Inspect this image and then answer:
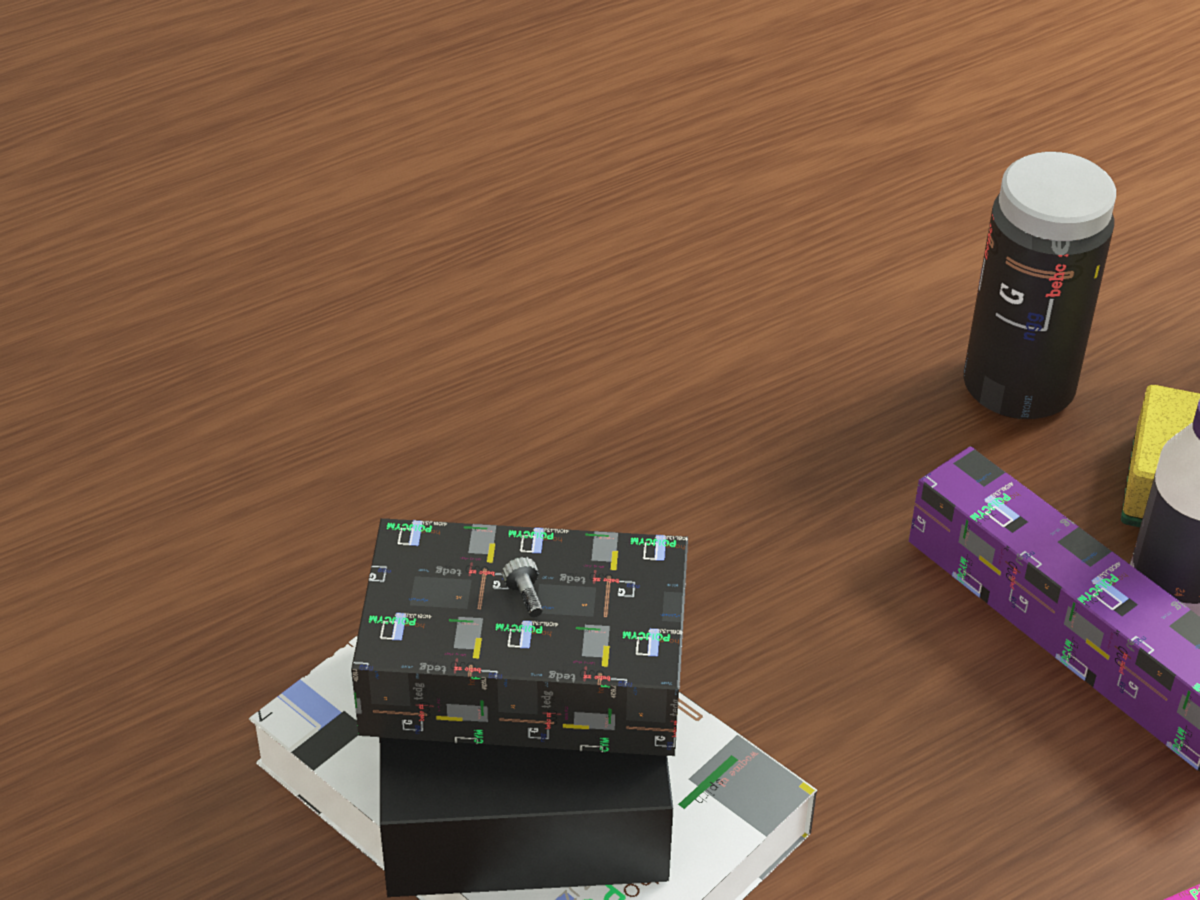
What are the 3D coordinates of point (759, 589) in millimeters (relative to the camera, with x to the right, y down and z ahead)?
(78, 69, 1070)

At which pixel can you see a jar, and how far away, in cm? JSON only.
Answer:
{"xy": [1039, 284], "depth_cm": 108.4}

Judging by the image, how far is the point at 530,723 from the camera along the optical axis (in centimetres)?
88.1

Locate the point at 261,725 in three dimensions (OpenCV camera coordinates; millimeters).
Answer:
(-150, 122, 966)

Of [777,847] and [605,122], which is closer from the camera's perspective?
[777,847]

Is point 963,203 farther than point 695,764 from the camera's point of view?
Yes

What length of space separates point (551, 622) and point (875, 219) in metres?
0.48

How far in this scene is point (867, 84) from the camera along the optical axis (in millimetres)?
1369

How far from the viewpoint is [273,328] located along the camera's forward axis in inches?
47.30

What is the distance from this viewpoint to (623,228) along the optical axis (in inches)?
49.84

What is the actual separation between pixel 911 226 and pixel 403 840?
554mm

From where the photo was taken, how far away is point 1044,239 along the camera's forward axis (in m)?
1.07

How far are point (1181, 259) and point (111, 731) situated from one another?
25.88 inches

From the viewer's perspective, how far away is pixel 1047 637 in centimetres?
103.8

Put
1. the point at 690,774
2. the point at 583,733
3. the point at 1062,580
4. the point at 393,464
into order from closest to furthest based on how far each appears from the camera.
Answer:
1. the point at 583,733
2. the point at 690,774
3. the point at 1062,580
4. the point at 393,464

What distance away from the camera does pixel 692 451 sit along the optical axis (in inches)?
44.77

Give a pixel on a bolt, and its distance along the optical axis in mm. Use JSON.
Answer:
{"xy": [523, 582], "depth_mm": 883}

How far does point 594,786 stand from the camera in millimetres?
879

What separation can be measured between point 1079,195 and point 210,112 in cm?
55.4
